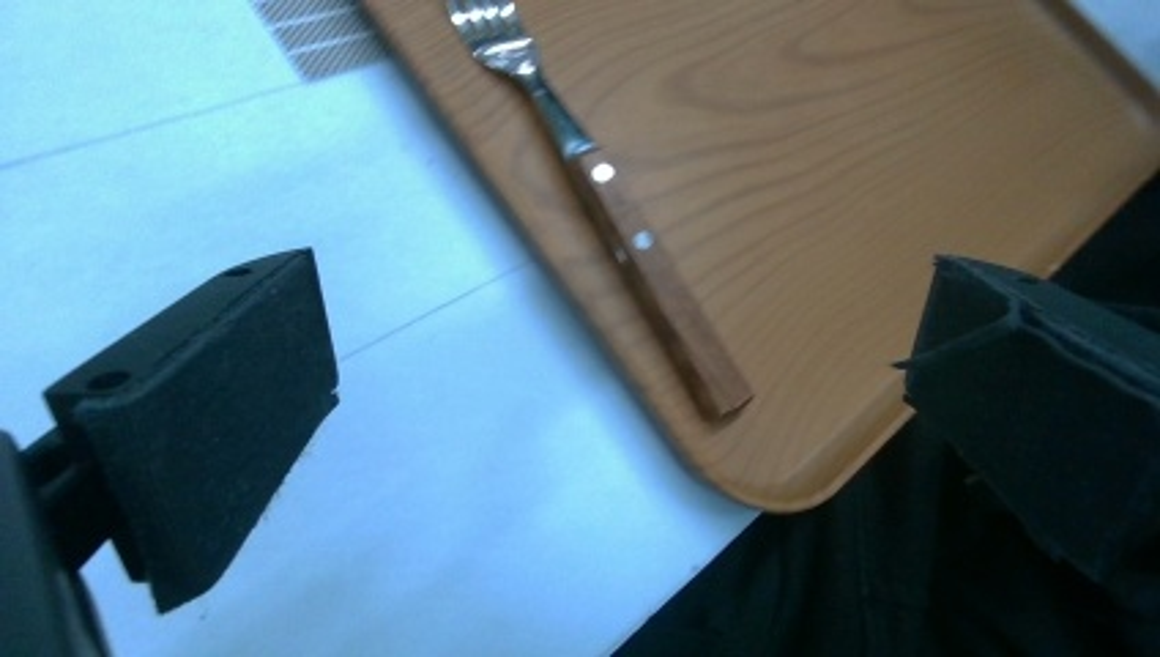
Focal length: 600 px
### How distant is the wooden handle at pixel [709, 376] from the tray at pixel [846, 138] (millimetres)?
Around 140 mm.

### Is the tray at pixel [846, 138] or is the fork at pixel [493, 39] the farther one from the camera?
The tray.

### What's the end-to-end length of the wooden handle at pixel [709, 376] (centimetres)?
Around 10.3 cm.

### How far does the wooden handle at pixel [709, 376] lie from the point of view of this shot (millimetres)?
Around 193 mm.

